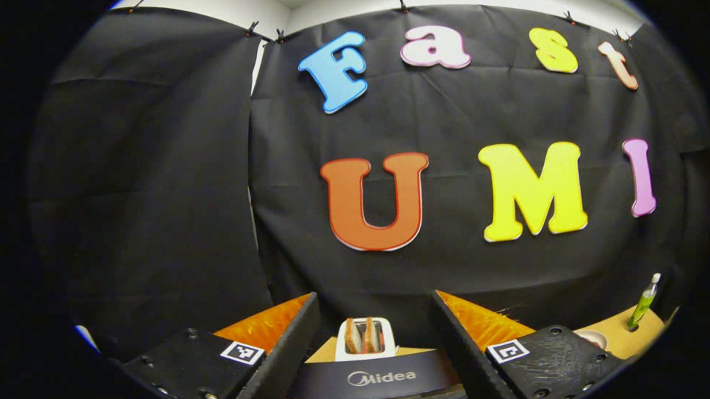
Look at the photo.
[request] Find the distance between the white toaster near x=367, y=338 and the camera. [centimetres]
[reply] 40.8 cm
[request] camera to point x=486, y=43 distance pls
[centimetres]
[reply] 46.9 cm
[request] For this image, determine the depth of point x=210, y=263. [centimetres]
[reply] 57.0 cm
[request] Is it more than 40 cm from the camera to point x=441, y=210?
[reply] yep
